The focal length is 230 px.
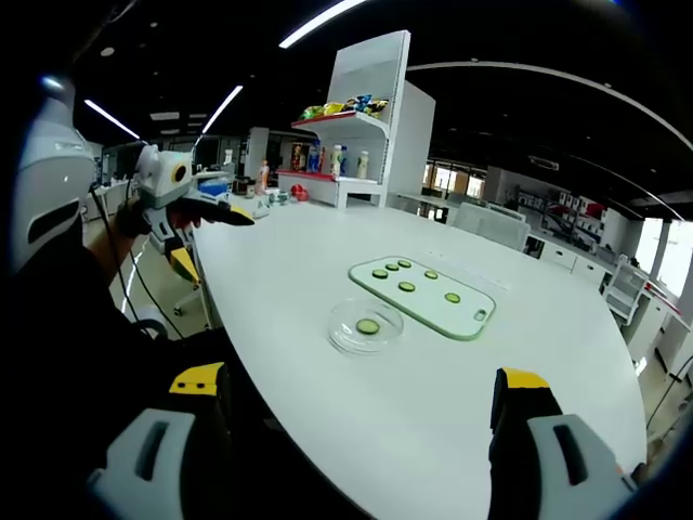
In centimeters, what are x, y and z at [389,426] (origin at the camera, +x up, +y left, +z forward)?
(-16.2, -2.9, 17.9)

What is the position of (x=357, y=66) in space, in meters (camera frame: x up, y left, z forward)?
(1.514, 0.012, 1.298)

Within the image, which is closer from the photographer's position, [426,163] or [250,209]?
[250,209]

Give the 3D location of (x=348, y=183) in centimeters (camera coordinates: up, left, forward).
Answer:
(42.0, 6.1, 119.1)

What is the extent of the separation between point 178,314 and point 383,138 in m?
1.95

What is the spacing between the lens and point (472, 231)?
1.20 m

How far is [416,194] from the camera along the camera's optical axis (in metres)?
3.94

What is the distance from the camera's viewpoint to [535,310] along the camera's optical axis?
0.42 m

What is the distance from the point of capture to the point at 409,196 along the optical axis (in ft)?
10.33

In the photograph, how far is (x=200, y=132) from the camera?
478.4cm

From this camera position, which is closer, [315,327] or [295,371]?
[295,371]

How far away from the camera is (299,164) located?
1.50 meters

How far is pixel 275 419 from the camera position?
16.8cm

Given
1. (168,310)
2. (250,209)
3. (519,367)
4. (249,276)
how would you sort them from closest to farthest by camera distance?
(519,367), (249,276), (250,209), (168,310)

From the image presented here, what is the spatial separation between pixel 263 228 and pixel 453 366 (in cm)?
68.6

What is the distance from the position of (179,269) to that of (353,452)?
10.33 inches

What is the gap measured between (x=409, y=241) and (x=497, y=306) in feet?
1.37

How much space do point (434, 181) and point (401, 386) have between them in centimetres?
676.7

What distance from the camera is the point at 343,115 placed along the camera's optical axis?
109.2 centimetres

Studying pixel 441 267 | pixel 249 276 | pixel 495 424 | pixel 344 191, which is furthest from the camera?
pixel 344 191

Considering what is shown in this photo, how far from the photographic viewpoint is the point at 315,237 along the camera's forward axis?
686 mm

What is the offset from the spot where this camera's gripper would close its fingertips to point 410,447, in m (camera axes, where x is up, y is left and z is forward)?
(-0.119, -0.037, 0.028)

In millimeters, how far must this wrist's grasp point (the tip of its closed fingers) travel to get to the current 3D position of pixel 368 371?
143

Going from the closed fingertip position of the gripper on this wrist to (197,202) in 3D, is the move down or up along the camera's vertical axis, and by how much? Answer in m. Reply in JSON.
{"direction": "up", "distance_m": 0.144}

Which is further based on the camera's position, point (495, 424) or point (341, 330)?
point (341, 330)

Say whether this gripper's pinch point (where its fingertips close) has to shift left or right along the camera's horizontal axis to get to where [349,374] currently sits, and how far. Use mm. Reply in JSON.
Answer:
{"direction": "left", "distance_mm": 23}

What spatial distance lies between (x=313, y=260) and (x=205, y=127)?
7119 mm
